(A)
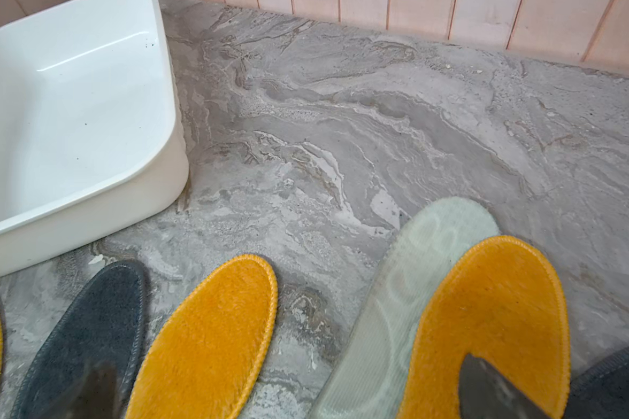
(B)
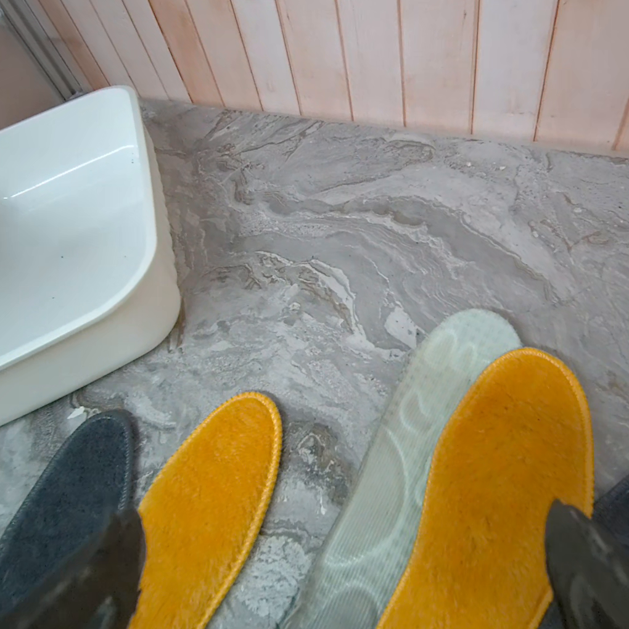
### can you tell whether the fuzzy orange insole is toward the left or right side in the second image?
left

